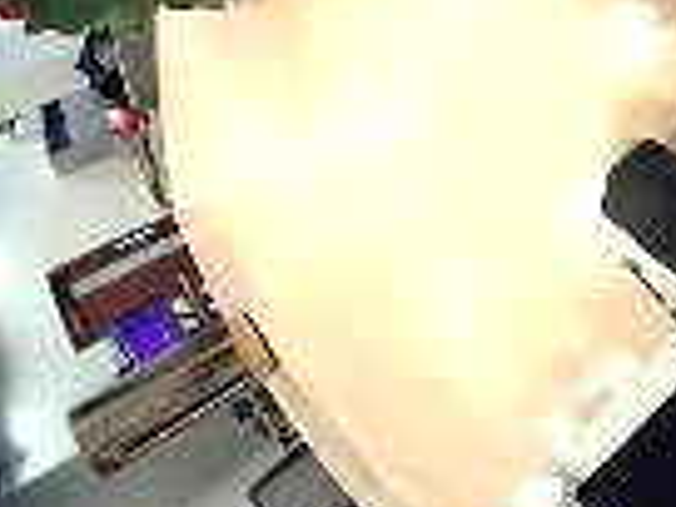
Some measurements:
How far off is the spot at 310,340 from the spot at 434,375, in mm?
The distance is about 161 mm.
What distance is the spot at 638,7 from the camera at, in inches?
I'd estimate 1.6 in.
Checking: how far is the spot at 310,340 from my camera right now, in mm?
I'd say 310 mm.
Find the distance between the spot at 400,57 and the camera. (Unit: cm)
Roughly 9.7 cm from the viewpoint.
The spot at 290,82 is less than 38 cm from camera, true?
Yes.
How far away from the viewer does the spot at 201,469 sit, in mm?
It's 2341 mm away.
